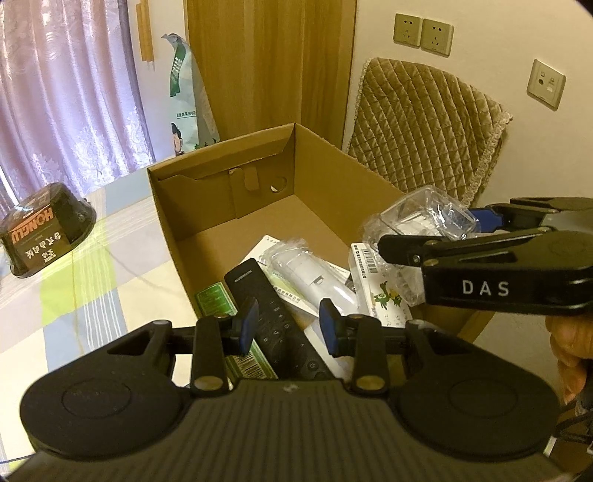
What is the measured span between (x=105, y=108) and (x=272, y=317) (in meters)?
1.291

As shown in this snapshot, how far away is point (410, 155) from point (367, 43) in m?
0.358

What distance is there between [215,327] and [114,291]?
30.7 centimetres

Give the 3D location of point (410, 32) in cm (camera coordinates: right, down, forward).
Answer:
(30.8, -52.3, 51.5)

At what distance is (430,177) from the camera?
615 millimetres

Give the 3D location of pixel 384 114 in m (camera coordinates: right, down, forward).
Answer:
(0.251, -0.327, 0.655)

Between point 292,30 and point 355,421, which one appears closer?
point 355,421

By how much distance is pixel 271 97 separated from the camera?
0.631 m

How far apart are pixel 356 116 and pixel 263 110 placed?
27.0 centimetres

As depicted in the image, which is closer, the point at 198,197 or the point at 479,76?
the point at 198,197

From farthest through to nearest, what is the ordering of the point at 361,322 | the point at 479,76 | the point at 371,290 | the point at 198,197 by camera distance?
the point at 479,76 > the point at 198,197 > the point at 371,290 > the point at 361,322

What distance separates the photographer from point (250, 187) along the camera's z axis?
384 millimetres

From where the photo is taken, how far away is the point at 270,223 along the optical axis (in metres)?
0.406

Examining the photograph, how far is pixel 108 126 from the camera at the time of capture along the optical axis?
1027 millimetres

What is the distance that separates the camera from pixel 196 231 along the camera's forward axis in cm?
38.4

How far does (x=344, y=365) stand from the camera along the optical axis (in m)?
0.213

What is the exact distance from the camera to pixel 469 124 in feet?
1.574
